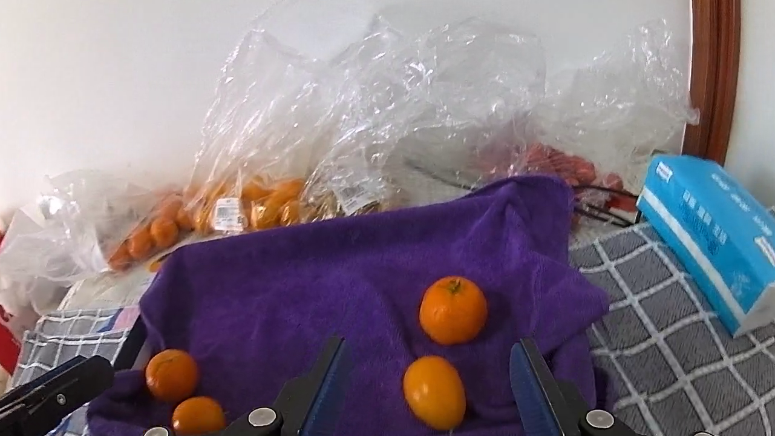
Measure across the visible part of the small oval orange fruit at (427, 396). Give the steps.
Actual size ≈ 3.1 cm
Edges: (408, 406), (462, 381)
Size in the image = √((462 − 408)² + (406 − 381)²) = 60 px
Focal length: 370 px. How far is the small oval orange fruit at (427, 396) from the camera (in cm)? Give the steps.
Distance = focal length × actual size ÷ size in the image = 370 × 3.1 ÷ 60 = 19.1 cm
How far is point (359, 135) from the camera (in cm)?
32.8
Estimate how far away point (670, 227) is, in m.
0.257
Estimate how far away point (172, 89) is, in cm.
37.3
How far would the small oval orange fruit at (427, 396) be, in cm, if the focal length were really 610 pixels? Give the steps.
Distance = focal length × actual size ÷ size in the image = 610 × 3.1 ÷ 60 = 31.5 cm
